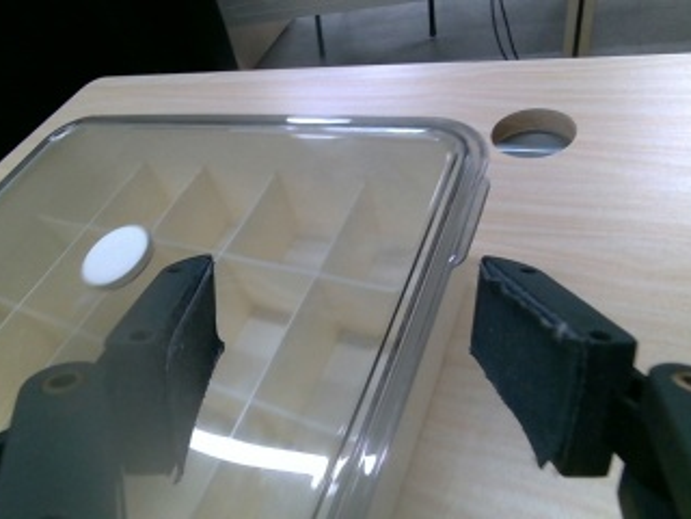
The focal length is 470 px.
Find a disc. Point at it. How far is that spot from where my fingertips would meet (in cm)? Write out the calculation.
Where the fingertips would meet: at (340, 286), depth ≈ 11.2 cm
Disc: at (115, 256), depth ≈ 21.6 cm
Forward = object depth - fingertip depth = 21.6 - 11.2 = 10.4 cm
Right of the fingertips ≈ -9.5 cm
Down from the fingertips ≈ -0.8 cm
Straight-line distance = √(forward² + right² + down²) = √(10.4² + (-9.5)² + (-0.8)²) = 14.1 cm
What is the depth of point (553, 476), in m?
0.18
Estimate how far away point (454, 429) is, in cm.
20.2
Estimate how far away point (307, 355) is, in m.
0.22
